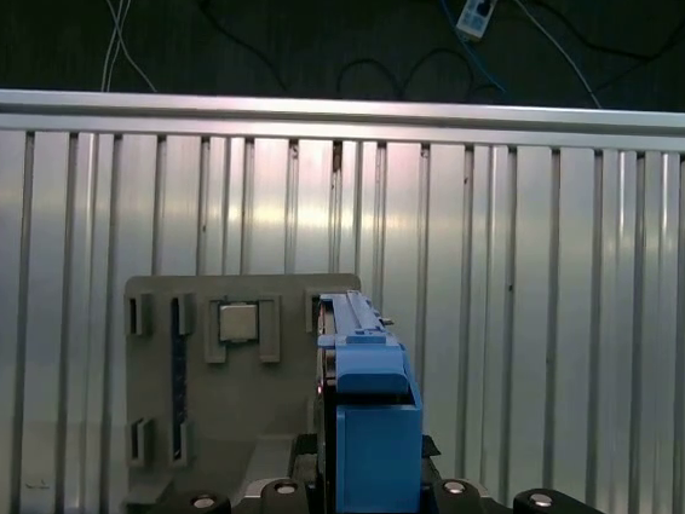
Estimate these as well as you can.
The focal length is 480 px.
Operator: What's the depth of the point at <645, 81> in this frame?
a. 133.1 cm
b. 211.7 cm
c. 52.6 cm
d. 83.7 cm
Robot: a
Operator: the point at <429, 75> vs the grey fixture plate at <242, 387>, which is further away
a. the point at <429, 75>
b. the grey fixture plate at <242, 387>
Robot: a
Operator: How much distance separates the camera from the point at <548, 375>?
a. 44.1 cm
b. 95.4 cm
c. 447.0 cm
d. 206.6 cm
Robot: a
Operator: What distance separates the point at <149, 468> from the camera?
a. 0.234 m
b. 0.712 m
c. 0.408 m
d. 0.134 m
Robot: c
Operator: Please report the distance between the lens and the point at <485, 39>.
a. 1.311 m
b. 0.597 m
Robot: a
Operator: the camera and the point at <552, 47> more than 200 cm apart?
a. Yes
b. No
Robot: b
